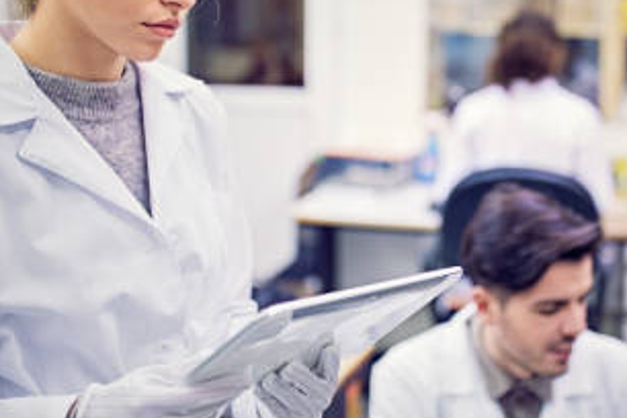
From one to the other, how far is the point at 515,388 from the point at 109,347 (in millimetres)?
794

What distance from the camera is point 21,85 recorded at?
1068 mm

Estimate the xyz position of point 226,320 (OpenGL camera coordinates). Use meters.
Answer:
(-0.10, -0.13, -1.22)

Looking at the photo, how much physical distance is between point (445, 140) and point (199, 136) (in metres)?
2.75

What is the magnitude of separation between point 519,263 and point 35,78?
0.78 metres

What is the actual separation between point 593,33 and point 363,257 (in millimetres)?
1260

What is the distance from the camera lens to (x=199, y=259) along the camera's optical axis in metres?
1.16

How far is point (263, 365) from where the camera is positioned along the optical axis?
0.95m

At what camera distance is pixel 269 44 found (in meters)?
4.22

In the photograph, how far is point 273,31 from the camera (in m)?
4.20

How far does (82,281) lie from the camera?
1039mm

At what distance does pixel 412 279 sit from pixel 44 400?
13.8 inches

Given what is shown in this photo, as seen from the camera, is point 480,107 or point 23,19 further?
point 480,107

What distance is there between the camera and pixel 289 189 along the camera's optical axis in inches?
167

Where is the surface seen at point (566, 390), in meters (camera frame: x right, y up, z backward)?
(0.40, -0.29, -1.62)

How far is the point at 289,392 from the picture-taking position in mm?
1132

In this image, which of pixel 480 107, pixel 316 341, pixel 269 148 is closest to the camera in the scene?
pixel 316 341

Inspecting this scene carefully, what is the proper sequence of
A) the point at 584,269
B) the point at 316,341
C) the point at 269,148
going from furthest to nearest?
1. the point at 269,148
2. the point at 584,269
3. the point at 316,341

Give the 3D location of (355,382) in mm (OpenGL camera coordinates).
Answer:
(78, -318, -1934)

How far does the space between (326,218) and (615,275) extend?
0.95 m

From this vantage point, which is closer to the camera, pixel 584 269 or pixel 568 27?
pixel 584 269

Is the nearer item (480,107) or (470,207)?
(470,207)

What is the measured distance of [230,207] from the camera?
126 centimetres
